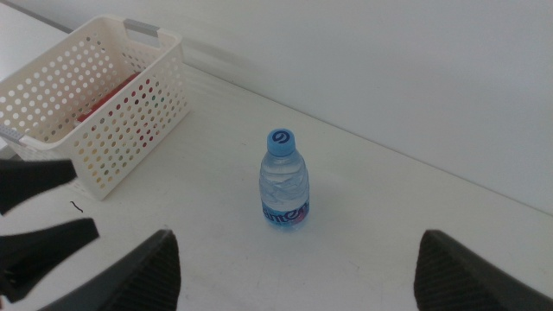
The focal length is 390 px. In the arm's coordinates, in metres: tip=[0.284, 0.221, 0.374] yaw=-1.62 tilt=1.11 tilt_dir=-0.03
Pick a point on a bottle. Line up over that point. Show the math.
Bottle: at (282, 172)
Spot straight below the gripper: below the image
Error right in the image ≈ -0.010 m
Error up in the image ≈ 0.238 m
Image right, in the arm's axes = (cos(yaw), sin(yaw)) = (cos(-1.62), sin(-1.62)) = (-0.049, -0.999)
Image up, in the arm's axes = (-sin(yaw), cos(yaw)) = (0.999, -0.049)
Move = error right · image right + error up · image up = -0.010 · (-0.049, -0.999) + 0.238 · (0.999, -0.049) = (0.238, -0.002) m
Goal = tip + move = (0.284, 0.221) + (0.238, -0.002) = (0.522, 0.219) m
Length of the move = √(0.238² + (-0.002)²) = 0.238 m
Lined up to begin with (within 0.02 m)? 0.238 ≥ 0.02, so no
